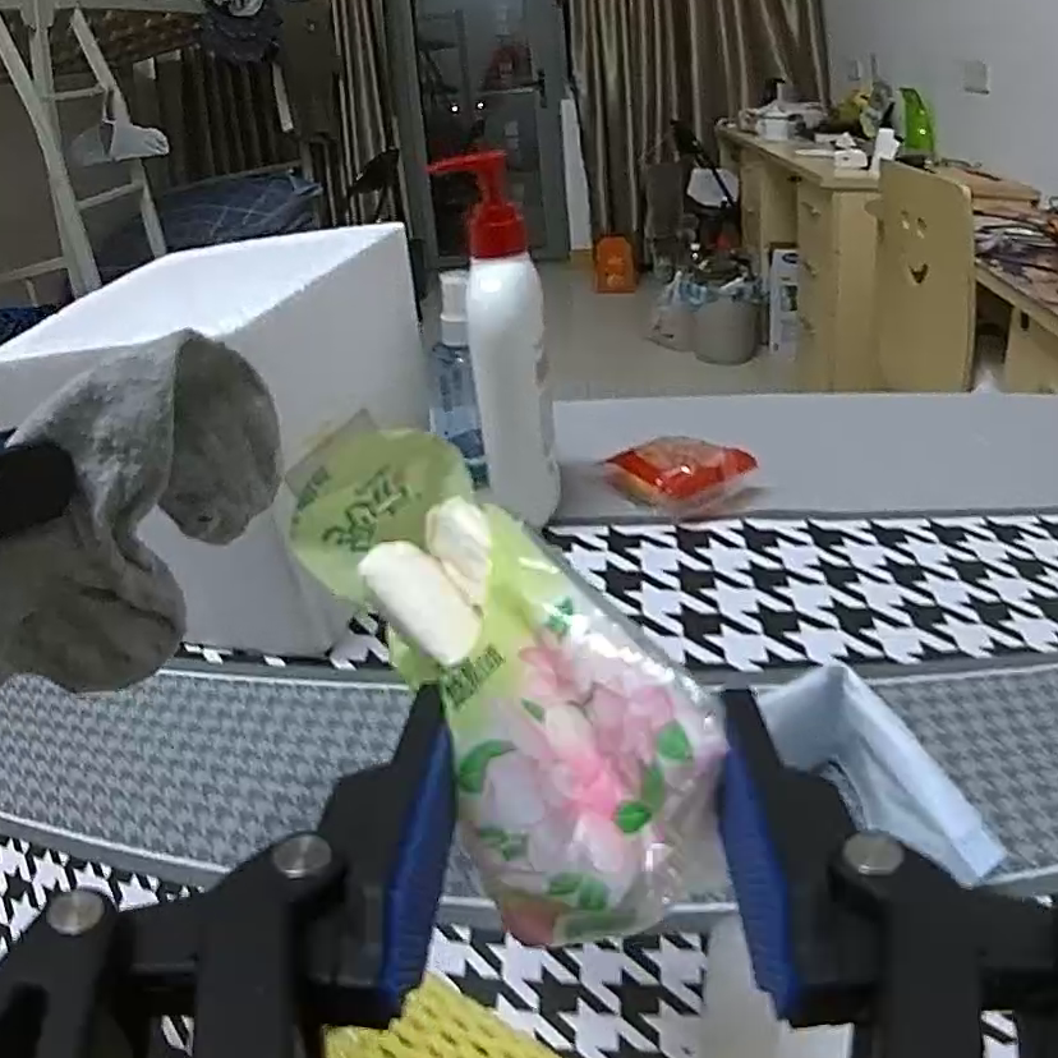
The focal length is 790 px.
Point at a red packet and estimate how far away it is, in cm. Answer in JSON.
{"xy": [682, 469], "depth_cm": 42.7}
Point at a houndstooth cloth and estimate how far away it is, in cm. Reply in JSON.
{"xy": [904, 582], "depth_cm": 36.5}
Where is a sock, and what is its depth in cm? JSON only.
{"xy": [124, 518], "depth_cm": 15.6}
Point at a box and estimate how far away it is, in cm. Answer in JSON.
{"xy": [277, 313], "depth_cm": 28.8}
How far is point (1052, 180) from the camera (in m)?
1.524
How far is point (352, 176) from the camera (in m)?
3.530
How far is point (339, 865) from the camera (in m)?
0.076
